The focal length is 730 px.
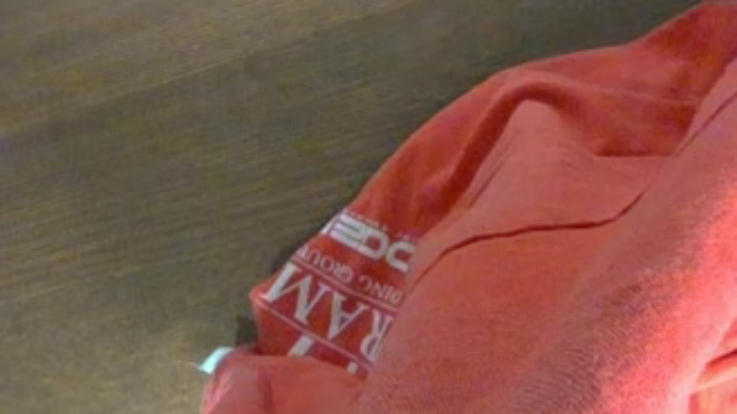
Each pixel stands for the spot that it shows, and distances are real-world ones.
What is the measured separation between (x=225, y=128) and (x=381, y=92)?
0.300 ft

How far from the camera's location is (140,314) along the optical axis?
41.3cm

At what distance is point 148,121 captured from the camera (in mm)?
428

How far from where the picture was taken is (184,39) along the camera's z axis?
1.416ft

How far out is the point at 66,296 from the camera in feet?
1.377

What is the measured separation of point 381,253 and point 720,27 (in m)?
0.205

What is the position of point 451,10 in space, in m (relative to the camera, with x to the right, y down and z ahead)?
(0.046, -0.108, 0.413)

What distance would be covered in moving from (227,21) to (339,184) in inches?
4.57

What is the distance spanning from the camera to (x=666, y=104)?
358mm

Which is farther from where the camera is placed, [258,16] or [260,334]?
[258,16]

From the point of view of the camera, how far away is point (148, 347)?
409 mm

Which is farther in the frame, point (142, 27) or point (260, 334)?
point (142, 27)

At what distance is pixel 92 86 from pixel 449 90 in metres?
0.207

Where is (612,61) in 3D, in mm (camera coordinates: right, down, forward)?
(125, -74, 377)

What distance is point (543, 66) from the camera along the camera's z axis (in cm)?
38.2

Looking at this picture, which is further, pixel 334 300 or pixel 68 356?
pixel 68 356

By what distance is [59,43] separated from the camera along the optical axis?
442 mm
